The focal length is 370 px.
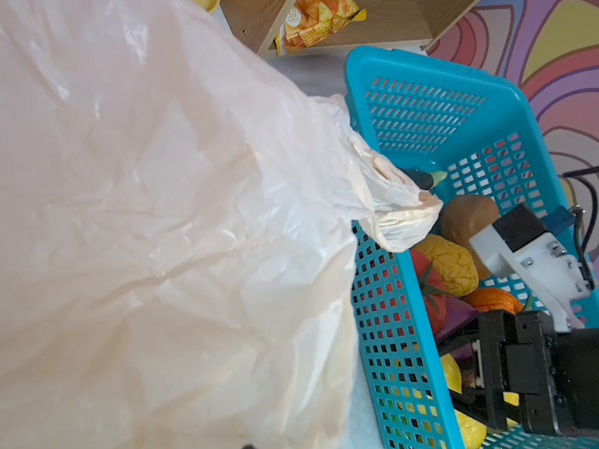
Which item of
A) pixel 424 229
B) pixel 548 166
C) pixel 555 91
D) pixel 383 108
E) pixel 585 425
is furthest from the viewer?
pixel 555 91

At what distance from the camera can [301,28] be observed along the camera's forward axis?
40.6 centimetres

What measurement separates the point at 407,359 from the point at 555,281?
0.115 metres

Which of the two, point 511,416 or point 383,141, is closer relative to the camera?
point 511,416

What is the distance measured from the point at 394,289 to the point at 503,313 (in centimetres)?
6.8

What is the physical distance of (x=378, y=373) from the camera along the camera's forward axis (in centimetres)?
31.7

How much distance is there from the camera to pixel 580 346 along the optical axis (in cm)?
23.9

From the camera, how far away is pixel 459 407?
10.04 inches

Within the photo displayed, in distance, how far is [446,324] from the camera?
0.342 metres

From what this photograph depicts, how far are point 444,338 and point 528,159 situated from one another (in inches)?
9.97

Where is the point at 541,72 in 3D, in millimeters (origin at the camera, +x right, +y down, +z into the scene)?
(318, -186, 556)

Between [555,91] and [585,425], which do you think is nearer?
[585,425]

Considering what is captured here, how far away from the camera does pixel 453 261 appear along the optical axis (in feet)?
1.255

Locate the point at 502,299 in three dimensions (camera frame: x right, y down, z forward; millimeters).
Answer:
(202, 73, 398)

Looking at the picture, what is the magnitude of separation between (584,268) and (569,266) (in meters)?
0.014

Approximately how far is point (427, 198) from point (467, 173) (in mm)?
337

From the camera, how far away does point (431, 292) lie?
0.329m

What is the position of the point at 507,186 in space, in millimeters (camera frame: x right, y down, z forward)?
(230, -38, 454)

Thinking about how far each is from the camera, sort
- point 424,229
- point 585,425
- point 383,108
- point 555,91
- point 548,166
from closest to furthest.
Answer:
1. point 424,229
2. point 585,425
3. point 383,108
4. point 548,166
5. point 555,91

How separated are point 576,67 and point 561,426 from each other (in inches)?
18.23

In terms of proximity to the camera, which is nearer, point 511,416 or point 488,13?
point 511,416

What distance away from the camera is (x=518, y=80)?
57.6 cm

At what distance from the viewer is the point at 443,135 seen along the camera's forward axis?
468mm
